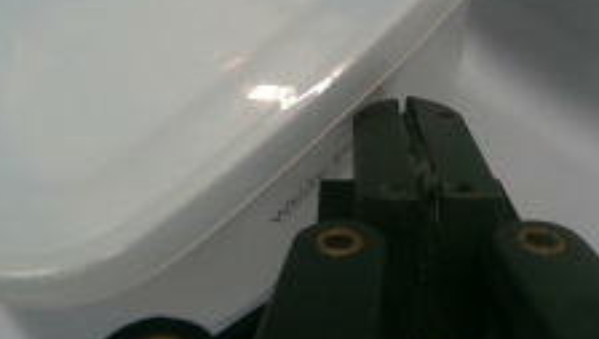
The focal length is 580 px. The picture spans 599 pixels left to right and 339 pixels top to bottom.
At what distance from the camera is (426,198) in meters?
0.078

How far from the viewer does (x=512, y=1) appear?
0.519 feet

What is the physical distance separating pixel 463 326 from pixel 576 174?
7.7 cm

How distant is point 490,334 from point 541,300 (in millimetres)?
15

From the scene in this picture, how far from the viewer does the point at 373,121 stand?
0.327 feet

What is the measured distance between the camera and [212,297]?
0.442ft

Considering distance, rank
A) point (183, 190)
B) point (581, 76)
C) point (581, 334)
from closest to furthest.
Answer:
point (581, 334), point (183, 190), point (581, 76)

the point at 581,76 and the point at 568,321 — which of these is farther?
the point at 581,76

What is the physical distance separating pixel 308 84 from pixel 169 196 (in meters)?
0.027

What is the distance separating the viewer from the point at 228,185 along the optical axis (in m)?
0.090

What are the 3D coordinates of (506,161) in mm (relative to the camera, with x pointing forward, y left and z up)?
(141, -52, 2)

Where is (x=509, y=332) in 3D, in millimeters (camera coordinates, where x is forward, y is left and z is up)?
(66, -24, -18)

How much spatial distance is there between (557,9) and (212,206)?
118mm

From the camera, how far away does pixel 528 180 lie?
138 mm

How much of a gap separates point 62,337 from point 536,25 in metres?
0.145

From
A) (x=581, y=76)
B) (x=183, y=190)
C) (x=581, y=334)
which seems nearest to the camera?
(x=581, y=334)

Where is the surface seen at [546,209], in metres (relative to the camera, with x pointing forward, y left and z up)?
(0.134, -0.059, -0.010)

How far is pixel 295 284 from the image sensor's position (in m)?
0.065

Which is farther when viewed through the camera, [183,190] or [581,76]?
[581,76]

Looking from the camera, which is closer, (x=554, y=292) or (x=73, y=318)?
(x=554, y=292)

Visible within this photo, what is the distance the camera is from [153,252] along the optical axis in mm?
88

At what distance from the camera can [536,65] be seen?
0.149 meters
